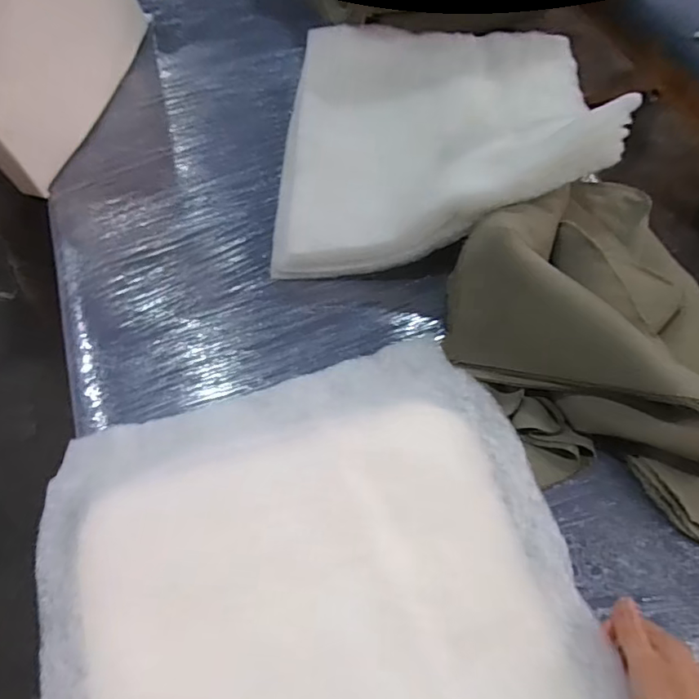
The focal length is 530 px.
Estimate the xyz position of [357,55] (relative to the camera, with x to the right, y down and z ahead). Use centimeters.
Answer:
(1.4, -52.8, 95.6)

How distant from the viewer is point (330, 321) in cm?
77.7

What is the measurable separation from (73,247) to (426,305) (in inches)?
21.95

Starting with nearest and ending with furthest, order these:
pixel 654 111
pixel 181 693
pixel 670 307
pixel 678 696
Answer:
pixel 678 696 → pixel 181 693 → pixel 670 307 → pixel 654 111

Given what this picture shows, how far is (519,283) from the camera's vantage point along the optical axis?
25.72 inches

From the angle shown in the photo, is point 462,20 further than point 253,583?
Yes

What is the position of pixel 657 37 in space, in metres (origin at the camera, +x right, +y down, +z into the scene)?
(0.582, -0.589, 1.008)

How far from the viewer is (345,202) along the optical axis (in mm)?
803

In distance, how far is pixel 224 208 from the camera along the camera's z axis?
2.885 ft

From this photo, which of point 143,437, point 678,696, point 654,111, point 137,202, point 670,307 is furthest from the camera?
point 654,111

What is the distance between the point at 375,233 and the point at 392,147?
0.619 feet

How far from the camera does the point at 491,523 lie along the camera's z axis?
0.571m

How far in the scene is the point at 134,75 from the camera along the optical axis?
1023 mm

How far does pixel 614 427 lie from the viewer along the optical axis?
68.1 centimetres

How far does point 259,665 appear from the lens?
52.4 cm

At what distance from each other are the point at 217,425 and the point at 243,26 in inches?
34.30

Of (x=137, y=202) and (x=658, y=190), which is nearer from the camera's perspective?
(x=137, y=202)

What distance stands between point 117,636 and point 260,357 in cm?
37.0

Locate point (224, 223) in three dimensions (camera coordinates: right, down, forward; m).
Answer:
(-0.202, -0.205, 0.865)

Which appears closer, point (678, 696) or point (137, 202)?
point (678, 696)

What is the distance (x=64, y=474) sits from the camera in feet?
2.039

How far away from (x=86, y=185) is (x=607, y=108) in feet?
2.573

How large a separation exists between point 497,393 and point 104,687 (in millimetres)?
540
